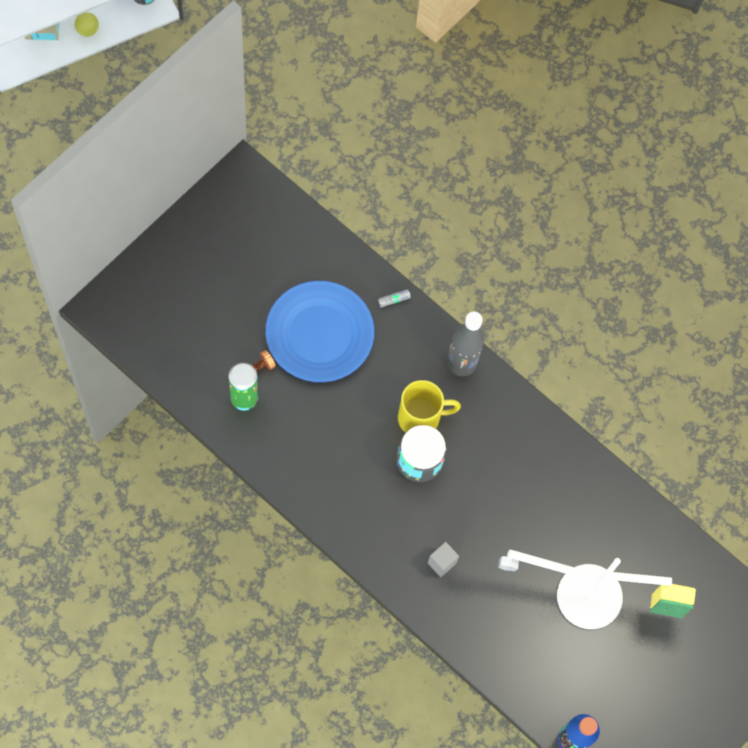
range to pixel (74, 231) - 3.18 m
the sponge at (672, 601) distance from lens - 3.04 m
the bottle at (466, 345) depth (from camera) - 3.24 m
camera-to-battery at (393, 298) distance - 3.41 m
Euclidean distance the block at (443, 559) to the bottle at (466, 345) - 0.41 m
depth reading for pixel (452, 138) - 4.52 m
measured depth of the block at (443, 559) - 3.19 m
